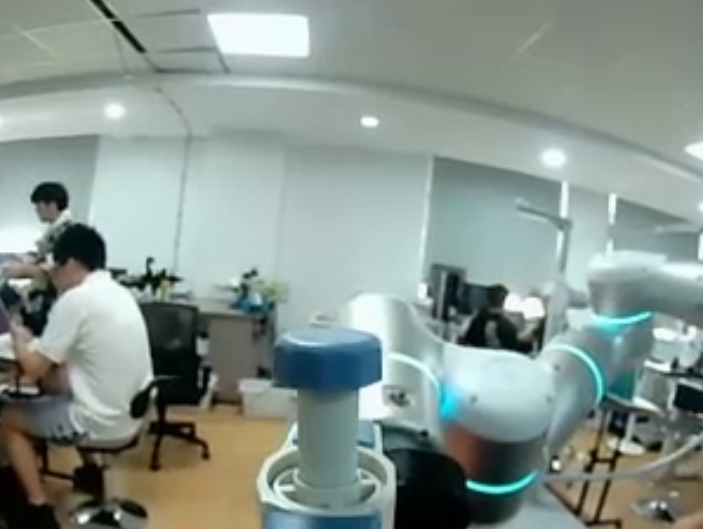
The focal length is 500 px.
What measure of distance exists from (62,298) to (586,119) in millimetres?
3840

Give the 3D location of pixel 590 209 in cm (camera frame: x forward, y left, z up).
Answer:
(579.3, -298.5, 80.6)

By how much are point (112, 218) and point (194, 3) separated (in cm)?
325.9

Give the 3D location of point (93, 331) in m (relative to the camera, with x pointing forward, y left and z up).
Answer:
(1.653, 0.943, -0.215)

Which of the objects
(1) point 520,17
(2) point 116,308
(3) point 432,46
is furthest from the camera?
(3) point 432,46

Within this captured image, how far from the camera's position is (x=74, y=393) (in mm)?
1656

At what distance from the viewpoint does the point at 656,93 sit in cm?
281.8

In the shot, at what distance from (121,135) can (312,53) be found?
294.4cm

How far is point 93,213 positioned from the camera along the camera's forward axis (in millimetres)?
5060

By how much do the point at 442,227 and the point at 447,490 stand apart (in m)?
5.429

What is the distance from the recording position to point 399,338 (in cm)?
42.8

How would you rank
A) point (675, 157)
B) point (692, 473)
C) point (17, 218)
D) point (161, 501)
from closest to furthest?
point (161, 501) < point (692, 473) < point (675, 157) < point (17, 218)

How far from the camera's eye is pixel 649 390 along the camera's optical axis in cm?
376.1

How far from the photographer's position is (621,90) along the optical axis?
295.8cm

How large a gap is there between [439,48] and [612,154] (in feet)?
6.880

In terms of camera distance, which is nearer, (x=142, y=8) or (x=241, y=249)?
(x=142, y=8)

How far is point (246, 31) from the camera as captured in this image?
2.830 metres

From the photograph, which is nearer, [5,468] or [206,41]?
[5,468]

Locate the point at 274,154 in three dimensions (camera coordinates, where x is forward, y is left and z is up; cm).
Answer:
(517.6, 78.4, 117.5)

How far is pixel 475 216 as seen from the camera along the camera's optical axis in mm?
5606

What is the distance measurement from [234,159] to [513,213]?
3.159 meters

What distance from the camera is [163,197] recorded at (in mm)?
5150

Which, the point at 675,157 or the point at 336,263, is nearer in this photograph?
the point at 675,157
